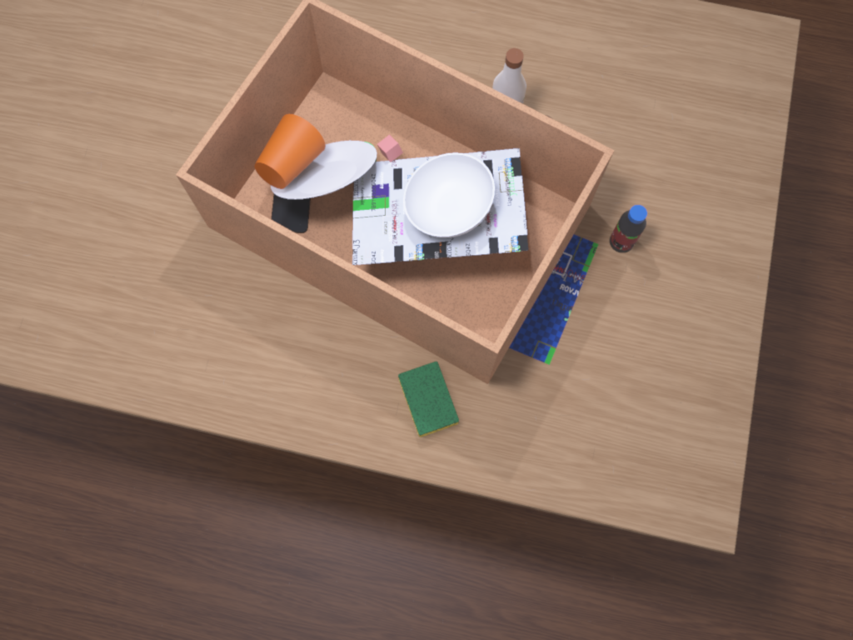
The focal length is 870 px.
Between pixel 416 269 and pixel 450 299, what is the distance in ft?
0.28

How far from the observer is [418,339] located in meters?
1.52

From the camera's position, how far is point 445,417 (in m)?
1.50

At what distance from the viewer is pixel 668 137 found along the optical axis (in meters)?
1.68

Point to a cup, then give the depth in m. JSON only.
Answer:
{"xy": [289, 151], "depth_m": 1.483}

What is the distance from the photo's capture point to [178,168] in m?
1.66

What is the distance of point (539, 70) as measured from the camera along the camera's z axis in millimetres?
1726

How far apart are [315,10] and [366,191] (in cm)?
32.9

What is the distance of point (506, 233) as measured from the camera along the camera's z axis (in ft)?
4.79

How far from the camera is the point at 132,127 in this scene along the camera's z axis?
66.51 inches

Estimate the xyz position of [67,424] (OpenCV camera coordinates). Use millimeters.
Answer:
(-938, 273, 2265)

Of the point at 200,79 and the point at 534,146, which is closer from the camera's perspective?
the point at 534,146

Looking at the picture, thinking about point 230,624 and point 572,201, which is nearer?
point 572,201

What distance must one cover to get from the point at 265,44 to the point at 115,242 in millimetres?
498

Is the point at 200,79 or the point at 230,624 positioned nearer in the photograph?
the point at 200,79

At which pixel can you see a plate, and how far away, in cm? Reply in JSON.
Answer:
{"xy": [331, 170], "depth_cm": 155.8}

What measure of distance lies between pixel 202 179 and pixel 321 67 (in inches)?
14.94

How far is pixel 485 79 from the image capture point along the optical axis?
1.72m

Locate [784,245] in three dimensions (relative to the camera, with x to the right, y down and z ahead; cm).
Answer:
(99.3, -20.7, 240.9)
